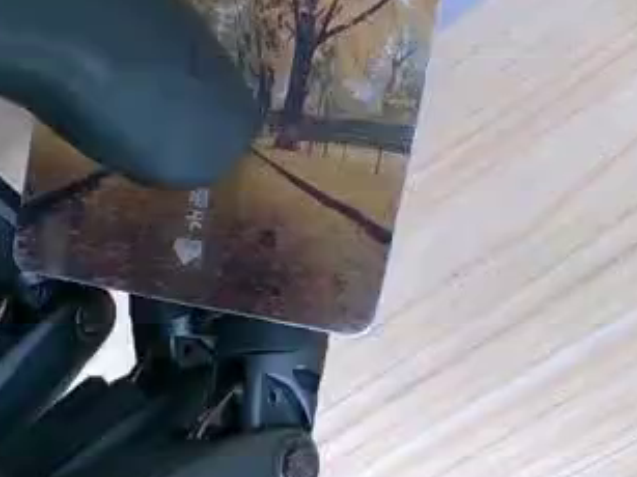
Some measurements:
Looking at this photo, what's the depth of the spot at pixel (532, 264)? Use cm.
It's 20.2 cm away.
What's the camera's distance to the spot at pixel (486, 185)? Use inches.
It's 7.5 in away.
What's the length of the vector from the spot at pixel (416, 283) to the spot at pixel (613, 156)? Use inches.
roughly 1.9 in
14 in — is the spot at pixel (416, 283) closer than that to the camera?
Yep
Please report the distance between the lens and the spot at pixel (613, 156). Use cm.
Depth: 18.9 cm.
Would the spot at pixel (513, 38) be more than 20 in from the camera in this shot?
Nope
